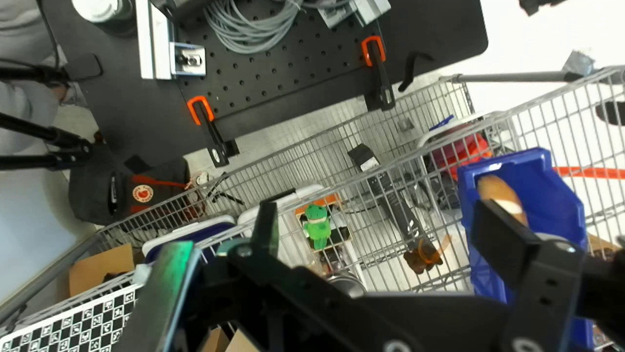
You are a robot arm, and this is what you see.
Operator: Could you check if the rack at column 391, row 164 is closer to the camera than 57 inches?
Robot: yes
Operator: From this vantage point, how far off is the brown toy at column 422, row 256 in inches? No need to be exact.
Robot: 24 inches
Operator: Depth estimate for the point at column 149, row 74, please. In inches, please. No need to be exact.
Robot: 20 inches
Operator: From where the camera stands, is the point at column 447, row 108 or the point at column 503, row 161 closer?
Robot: the point at column 503, row 161
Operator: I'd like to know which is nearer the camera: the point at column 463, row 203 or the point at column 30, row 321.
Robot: the point at column 463, row 203
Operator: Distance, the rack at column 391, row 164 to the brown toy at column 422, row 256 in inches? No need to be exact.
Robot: 7 inches
